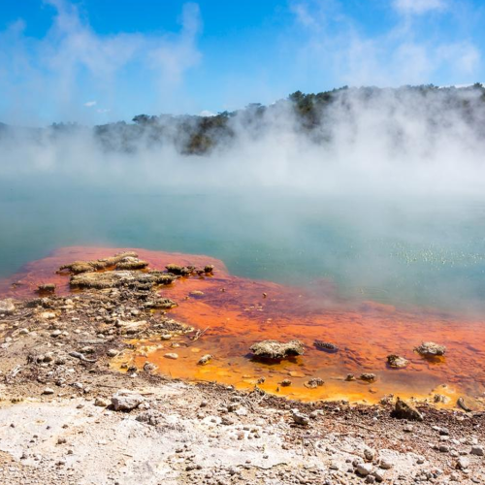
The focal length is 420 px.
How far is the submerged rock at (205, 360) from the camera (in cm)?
494.5
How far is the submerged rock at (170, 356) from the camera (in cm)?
501.6
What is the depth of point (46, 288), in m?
7.63
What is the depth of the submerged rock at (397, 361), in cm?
507.0
